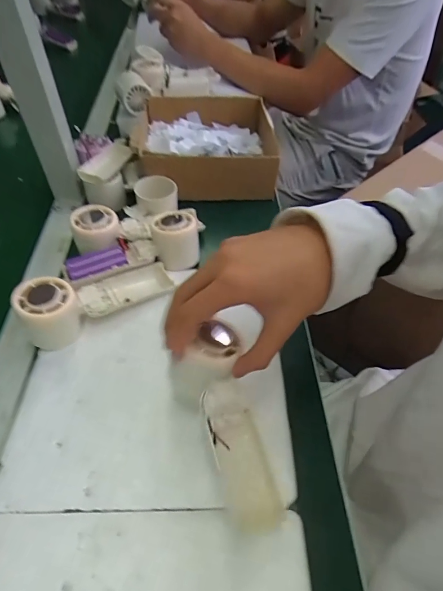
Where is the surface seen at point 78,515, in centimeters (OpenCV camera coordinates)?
(-11.3, 17.4, 27.5)

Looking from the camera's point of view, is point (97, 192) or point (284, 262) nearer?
point (284, 262)

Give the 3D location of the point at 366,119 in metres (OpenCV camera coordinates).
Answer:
(0.346, -0.418, 0.901)

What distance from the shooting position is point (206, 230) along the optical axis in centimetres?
51.5

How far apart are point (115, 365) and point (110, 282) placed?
10.3cm

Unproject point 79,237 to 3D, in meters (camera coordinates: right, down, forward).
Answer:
(-0.171, -0.068, 0.443)

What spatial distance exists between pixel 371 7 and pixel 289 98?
0.198m

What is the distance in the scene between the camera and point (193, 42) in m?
0.786

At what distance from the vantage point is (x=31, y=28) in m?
0.414

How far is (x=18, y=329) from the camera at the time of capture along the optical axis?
1.264ft

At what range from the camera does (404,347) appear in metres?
0.684

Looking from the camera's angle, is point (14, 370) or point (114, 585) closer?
point (114, 585)

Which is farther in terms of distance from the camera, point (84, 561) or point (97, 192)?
point (97, 192)

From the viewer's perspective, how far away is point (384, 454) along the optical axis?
32.1 cm

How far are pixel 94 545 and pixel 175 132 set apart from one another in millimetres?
565

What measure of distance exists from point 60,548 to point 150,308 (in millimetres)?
241

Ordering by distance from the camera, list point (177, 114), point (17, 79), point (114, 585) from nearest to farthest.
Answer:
1. point (114, 585)
2. point (17, 79)
3. point (177, 114)

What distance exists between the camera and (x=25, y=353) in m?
0.372

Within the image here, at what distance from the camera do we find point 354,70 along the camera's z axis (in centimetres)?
75.6

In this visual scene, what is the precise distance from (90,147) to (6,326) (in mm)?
305

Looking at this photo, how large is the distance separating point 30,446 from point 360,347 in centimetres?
59.6

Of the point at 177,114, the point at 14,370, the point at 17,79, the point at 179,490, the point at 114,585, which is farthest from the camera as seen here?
the point at 177,114

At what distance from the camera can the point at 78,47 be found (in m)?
0.949
